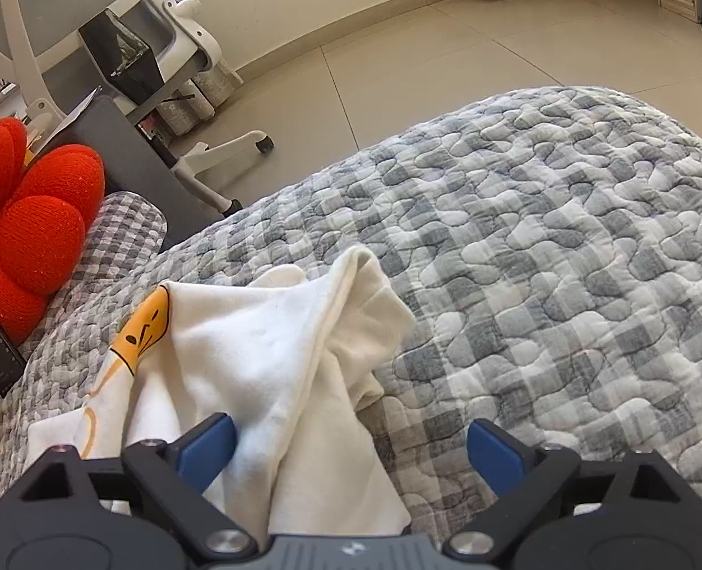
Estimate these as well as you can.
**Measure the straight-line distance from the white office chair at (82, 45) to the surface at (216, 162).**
About 24.0 inches

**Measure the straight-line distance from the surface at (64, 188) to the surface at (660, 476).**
About 24.1 inches

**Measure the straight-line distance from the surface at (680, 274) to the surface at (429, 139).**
About 7.6 inches

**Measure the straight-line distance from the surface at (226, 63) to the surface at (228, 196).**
About 42.5 inches

